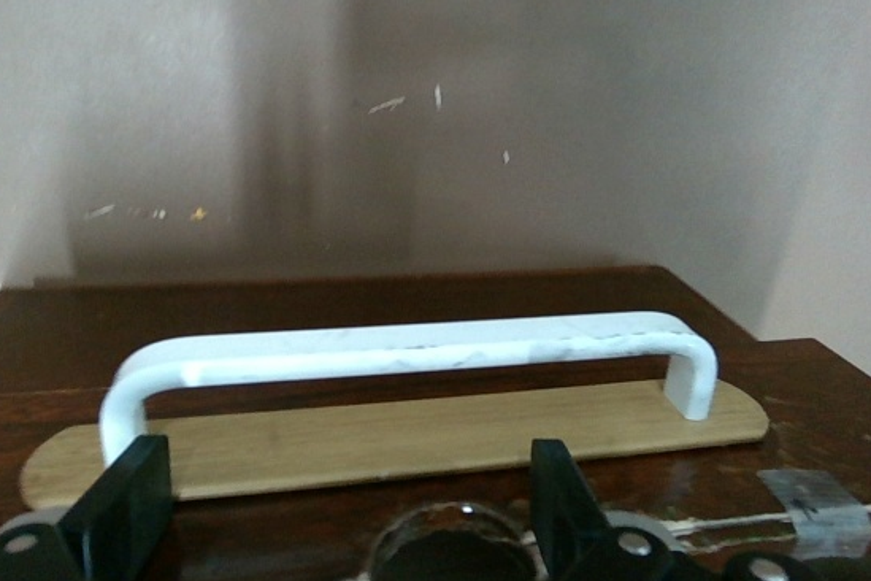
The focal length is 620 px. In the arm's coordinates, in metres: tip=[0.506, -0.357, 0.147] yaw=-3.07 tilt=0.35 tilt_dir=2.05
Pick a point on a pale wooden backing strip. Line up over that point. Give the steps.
Pale wooden backing strip: pixel (400, 438)
Spot straight below the gripper: (349, 446)
Error right in the picture ≈ 0.016 m
Error up in the picture ≈ -0.004 m
Picture right, in the arm's axes = (cos(yaw), sin(yaw)) = (cos(-3.07), sin(-3.07)) = (-0.997, -0.072)
Picture up, in the arm's axes = (-sin(yaw), cos(yaw)) = (0.072, -0.997)
Move = error right * picture right + error up * picture up = 0.016 * (-0.997, -0.072) + (-0.004) * (0.072, -0.997) = (-0.016, 0.003) m
New position = tip + move = (0.506, -0.357) + (-0.016, 0.003) = (0.490, -0.354) m
Length of the move = sqrt((-0.016)^2 + 0.003^2) = 0.016 m
Lined up already (within 0.02 m)? 0.016 < 0.02, so yes
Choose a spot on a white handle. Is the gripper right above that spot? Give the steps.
White handle: pixel (400, 361)
Spot straight below the gripper: (349, 446)
Error right in the picture ≈ 0.014 m
Error up in the picture ≈ 0.030 m
Picture right, in the arm's axes = (cos(yaw), sin(yaw)) = (cos(-3.07), sin(-3.07)) = (-0.997, -0.072)
Picture up, in the arm's axes = (-sin(yaw), cos(yaw)) = (0.072, -0.997)
Move = error right * picture right + error up * picture up = 0.014 * (-0.997, -0.072) + 0.030 * (0.072, -0.997) = (-0.012, -0.031) m
New position = tip + move = (0.506, -0.357) + (-0.012, -0.031) = (0.494, -0.388) m
Length of the move = sqrt((-0.012)^2 + (-0.031)^2) = 0.033 m
Lined up (within 0.02 m)? 0.033 >= 0.02, so no
